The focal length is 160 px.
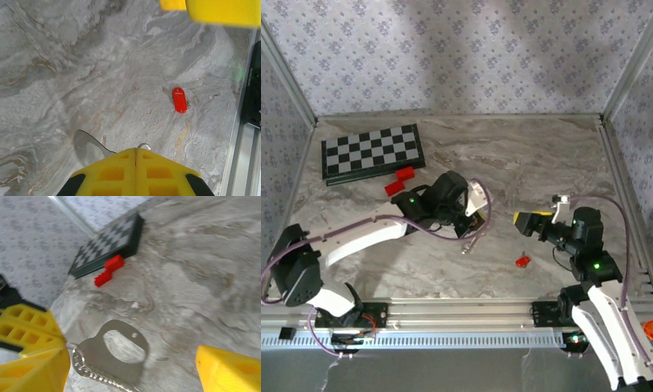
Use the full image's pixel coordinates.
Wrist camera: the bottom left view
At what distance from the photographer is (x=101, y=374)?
33.9cm

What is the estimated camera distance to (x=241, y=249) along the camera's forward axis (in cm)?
28.3

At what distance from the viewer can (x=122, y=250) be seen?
19.94 inches

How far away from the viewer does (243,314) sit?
0.23 metres

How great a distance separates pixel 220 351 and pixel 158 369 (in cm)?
20.9

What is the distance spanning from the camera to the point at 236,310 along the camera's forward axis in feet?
0.78

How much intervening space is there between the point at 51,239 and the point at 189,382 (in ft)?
2.77

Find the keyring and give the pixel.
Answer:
(118, 369)

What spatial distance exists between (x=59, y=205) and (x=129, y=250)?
56.9cm

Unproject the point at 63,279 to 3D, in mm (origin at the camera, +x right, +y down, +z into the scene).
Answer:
(-357, -75, 833)

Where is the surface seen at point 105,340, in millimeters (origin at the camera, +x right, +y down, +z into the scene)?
(-64, 113, 389)

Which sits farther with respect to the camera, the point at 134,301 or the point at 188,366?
the point at 134,301

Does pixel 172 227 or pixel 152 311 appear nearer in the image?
pixel 152 311

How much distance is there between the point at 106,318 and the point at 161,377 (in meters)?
0.22

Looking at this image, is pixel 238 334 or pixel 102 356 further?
pixel 102 356

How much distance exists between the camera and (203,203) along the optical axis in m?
0.42

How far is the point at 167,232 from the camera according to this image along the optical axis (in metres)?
0.46

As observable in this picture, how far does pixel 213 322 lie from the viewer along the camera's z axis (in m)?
0.25
